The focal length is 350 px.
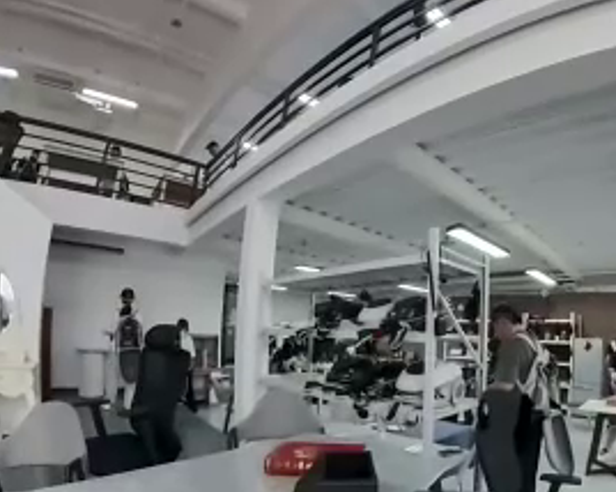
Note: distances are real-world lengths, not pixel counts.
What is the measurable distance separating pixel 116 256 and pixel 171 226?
101.1 cm

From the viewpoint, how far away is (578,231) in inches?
137.07

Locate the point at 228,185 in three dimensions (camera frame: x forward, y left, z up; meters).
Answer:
(4.043, 0.869, 0.666)

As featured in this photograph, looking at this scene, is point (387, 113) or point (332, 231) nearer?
point (387, 113)

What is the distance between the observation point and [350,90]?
2.362 m

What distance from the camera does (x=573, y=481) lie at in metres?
1.211

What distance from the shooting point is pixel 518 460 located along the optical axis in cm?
146.0

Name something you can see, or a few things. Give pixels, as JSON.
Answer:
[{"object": "box", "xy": [332, 481]}]

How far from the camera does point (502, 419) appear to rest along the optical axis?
144.1 cm

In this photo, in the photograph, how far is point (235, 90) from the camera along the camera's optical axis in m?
5.945

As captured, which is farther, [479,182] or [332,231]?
[332,231]

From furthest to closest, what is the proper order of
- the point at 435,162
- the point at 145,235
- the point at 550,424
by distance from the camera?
the point at 145,235 > the point at 435,162 > the point at 550,424

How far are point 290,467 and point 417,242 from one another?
181.27 inches

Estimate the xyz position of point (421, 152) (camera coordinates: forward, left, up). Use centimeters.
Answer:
(267.3, -85.3, 76.2)

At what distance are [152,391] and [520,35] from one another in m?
2.824

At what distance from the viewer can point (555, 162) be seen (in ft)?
7.786

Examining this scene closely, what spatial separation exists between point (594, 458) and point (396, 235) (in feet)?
12.840

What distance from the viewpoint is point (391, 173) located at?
3242 millimetres
